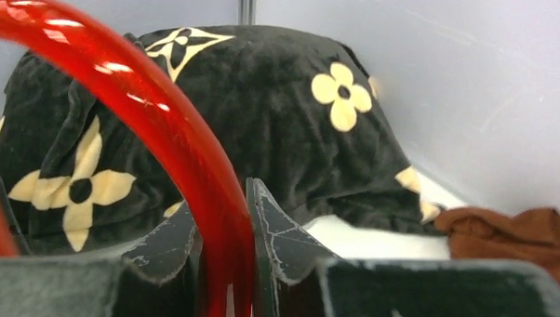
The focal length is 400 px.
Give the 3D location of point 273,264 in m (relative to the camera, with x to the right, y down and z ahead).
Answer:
(-0.002, 0.019, 0.074)

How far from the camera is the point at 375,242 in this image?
24.23 inches

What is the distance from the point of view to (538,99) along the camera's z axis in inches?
22.67

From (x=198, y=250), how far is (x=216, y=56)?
1.678 feet

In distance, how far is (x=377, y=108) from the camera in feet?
2.008

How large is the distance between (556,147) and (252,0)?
0.652 metres

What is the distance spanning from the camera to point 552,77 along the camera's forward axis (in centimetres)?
55.3

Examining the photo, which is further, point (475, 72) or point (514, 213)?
point (514, 213)

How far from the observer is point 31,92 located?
0.529m

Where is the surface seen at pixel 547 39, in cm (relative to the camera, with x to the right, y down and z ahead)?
(33.4, -15.1, 53.7)

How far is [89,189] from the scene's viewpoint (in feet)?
1.619

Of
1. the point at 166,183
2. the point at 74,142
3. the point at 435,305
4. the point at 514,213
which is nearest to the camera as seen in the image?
the point at 435,305

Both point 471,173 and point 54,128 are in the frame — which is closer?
point 54,128

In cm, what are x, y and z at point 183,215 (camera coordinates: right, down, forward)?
(-2.5, 1.5, 10.2)

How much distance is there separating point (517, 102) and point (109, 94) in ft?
2.104

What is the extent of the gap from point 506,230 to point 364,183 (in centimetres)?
20.1

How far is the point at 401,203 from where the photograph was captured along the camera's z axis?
0.615 metres

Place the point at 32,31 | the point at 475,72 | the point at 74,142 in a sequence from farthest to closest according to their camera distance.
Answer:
1. the point at 475,72
2. the point at 74,142
3. the point at 32,31

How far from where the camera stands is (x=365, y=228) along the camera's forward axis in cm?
63.0

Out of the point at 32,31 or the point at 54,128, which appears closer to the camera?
the point at 32,31

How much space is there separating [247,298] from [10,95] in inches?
24.32

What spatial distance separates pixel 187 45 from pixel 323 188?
28.7cm

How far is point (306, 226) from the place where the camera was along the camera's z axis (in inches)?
24.48
